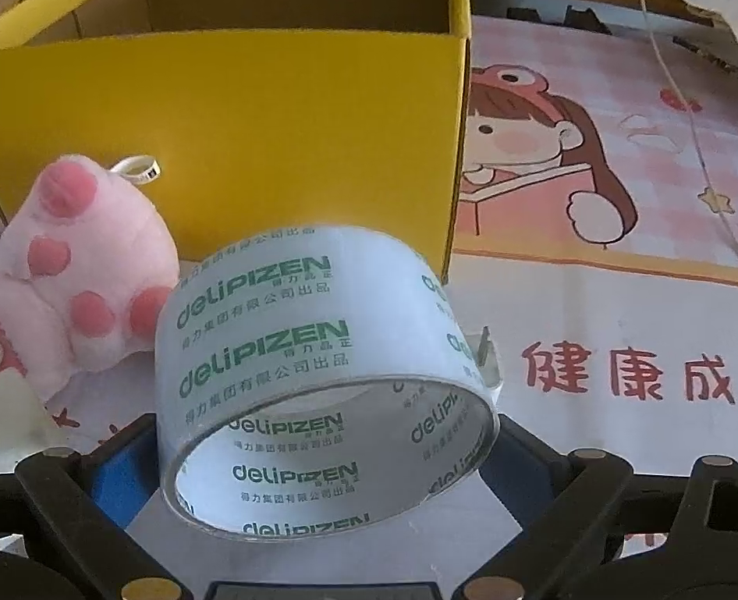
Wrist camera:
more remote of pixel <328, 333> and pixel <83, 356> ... pixel <83, 356>
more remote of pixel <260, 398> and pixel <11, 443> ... pixel <11, 443>
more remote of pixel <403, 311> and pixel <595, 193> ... pixel <595, 193>
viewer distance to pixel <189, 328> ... 11.2 centimetres
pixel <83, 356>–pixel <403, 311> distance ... 13.9 centimetres
